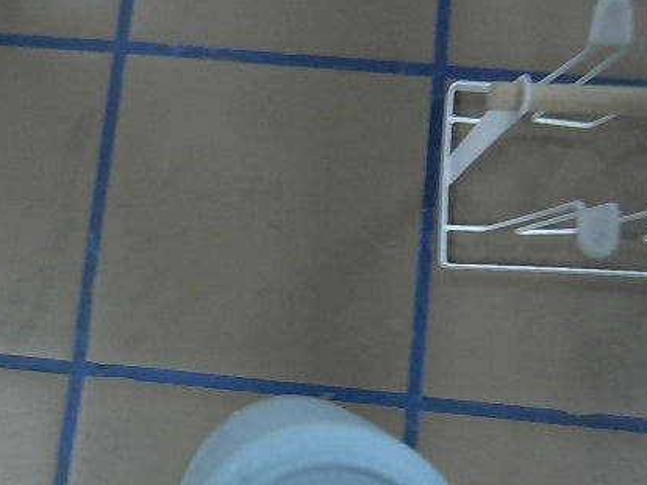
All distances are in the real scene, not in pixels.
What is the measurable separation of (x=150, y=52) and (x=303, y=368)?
259mm

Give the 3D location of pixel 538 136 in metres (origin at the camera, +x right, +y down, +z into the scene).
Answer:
(0.153, -0.075, 0.540)

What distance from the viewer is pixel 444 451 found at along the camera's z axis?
505 millimetres

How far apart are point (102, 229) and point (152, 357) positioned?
10.0 centimetres

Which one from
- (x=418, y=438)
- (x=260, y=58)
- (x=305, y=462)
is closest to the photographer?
(x=305, y=462)

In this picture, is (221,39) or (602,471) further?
(221,39)

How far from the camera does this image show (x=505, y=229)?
1.732 feet

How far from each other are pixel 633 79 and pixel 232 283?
324 millimetres

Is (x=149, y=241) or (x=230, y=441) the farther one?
(x=149, y=241)

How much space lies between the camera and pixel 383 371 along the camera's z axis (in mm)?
512

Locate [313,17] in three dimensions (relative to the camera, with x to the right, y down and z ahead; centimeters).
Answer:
(-0.8, -16.6, 54.7)

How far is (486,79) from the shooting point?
54.4cm

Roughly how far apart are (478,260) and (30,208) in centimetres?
32.6

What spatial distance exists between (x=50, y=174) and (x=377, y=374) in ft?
0.912

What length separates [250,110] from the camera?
535mm

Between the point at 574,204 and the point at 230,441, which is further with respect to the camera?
the point at 574,204

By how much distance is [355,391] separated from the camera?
0.508m

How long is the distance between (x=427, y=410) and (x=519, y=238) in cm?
13.7

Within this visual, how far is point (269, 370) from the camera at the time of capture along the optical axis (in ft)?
1.669

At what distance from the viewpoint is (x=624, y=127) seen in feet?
1.782

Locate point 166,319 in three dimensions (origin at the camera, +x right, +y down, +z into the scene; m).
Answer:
(-0.112, 0.055, 0.511)

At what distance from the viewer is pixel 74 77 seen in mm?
534

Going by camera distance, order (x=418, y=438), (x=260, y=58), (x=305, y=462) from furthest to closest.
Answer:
(x=260, y=58)
(x=418, y=438)
(x=305, y=462)
